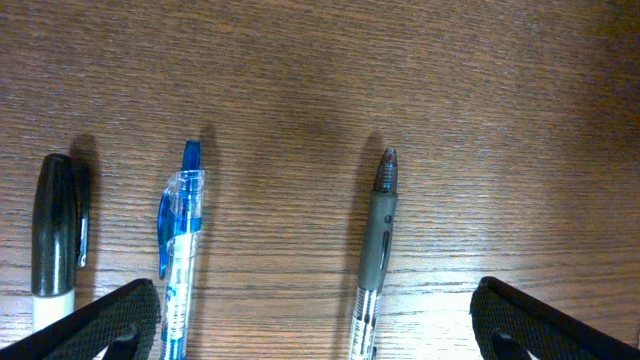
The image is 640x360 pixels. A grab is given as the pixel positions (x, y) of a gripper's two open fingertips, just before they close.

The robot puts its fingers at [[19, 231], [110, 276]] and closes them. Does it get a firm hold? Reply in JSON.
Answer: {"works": true}

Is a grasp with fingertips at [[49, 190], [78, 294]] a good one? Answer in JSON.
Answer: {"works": false, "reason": "too_narrow"}

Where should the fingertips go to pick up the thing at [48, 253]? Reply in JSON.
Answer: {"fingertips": [[15, 233], [115, 244]]}

